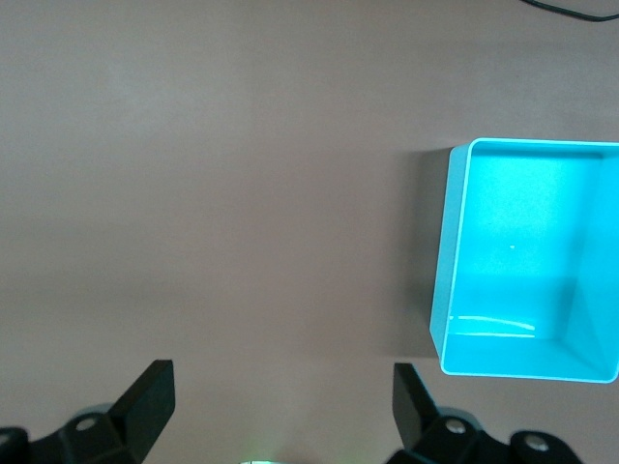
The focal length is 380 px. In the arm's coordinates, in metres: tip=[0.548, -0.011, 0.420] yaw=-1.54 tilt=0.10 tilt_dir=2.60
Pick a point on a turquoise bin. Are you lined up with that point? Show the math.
Turquoise bin: pixel (454, 243)
Spot straight below the gripper: (316, 218)
Gap right in the picture ≈ 0.178 m
Gap up in the picture ≈ -0.016 m
Picture right, in the arm's axes = (cos(yaw), sin(yaw)) = (cos(-1.54), sin(-1.54)) = (0.031, -1.000)
Picture up, in the arm's axes = (-sin(yaw), cos(yaw)) = (1.000, 0.031)
Move = gap right × picture right + gap up × picture up = 0.178 × (0.031, -1.000) + (-0.016) × (1.000, 0.031) = (-0.010, -0.178) m
Goal = tip + move = (0.548, -0.011) + (-0.010, -0.178) = (0.538, -0.189) m
Length of the move = √((-0.010)² + (-0.178)²) = 0.178 m
Lined up (within 0.02 m)? 0.178 ≥ 0.02, so no
